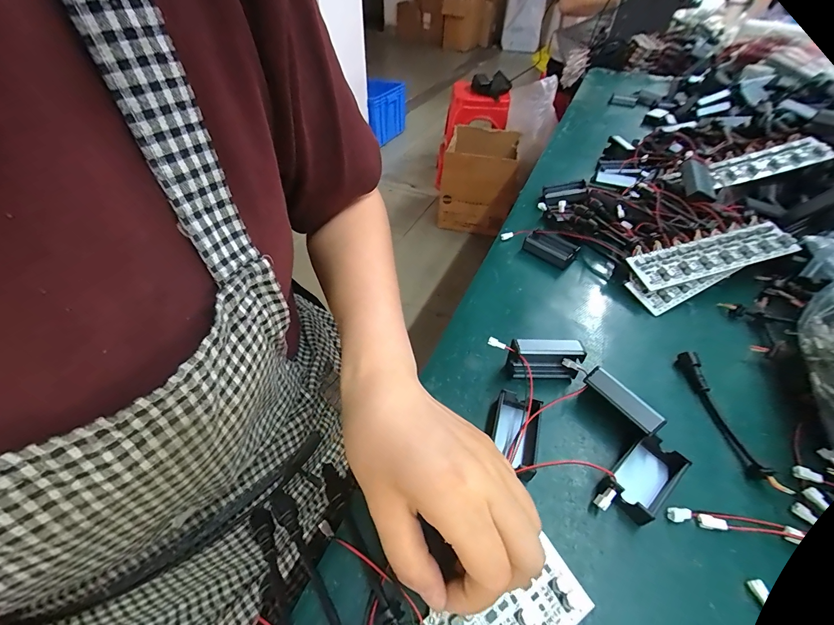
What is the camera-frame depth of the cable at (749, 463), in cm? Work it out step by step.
Opposite edges: (677, 354), (777, 490)
Actual size parallel to the image plane ≈ 12.2 cm
Size in the image = √((777 − 677)² + (490 − 354)²) = 169 px
Focal length ≈ 350 px
Distance = focal length × actual size / size in the image = 350 × 12.2 / 169 = 25.3 cm
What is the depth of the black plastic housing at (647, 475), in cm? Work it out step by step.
Opposite edges: (676, 451), (629, 517)
Actual size parallel to the image plane ≈ 5.1 cm
Size in the image = √((676 − 629)² + (517 − 451)²) = 81 px
Distance = focal length × actual size / size in the image = 350 × 5.1 / 81 = 22.0 cm
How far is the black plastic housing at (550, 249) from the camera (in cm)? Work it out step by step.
Opposite edges: (527, 235), (574, 260)
Actual size parallel to the image plane ≈ 5.8 cm
Size in the image = √((574 − 527)² + (260 − 235)²) = 53 px
Distance = focal length × actual size / size in the image = 350 × 5.8 / 53 = 38.3 cm
